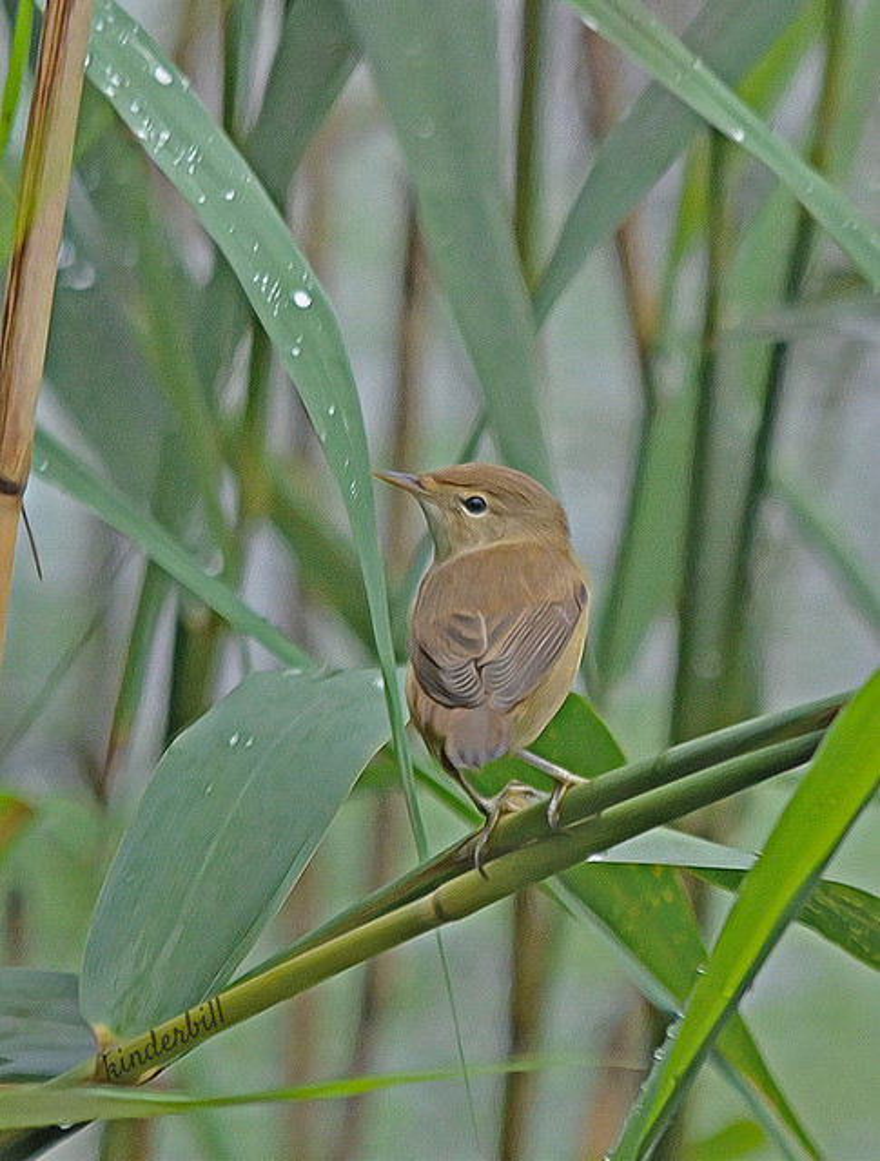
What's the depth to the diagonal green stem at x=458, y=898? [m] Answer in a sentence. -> Seen from the camera, the diagonal green stem at x=458, y=898 lies at a depth of 0.380 meters.
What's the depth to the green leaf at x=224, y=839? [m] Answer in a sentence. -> Seen from the camera, the green leaf at x=224, y=839 lies at a depth of 0.415 meters.
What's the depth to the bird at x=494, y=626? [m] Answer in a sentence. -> Seen from the camera, the bird at x=494, y=626 lies at a depth of 0.474 meters.
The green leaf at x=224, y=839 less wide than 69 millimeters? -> yes
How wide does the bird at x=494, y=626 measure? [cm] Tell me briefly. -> The estimated width of the bird at x=494, y=626 is 4.5 centimeters.
